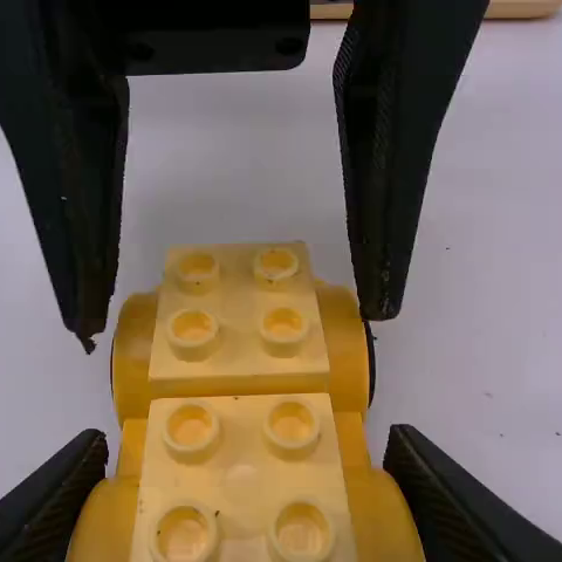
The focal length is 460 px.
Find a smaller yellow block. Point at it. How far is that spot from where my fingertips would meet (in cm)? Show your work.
Where the fingertips would meet: pixel (254, 454), depth: about 9.5 cm
Smaller yellow block: pixel (242, 482), depth: about 6.8 cm
Forward = object depth - fingertip depth = 6.8 - 9.5 = -2.7 cm
Right of the fingertips: about -0.2 cm
Down from the fingertips: about -0.6 cm
Straight-line distance = sqrt(forward^2 + right^2 + down^2) = sqrt((-2.7)^2 + (-0.2)^2 + (-0.6)^2) = 2.8 cm
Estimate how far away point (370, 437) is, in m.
0.114
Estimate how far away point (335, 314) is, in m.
0.099
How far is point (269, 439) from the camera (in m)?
0.071
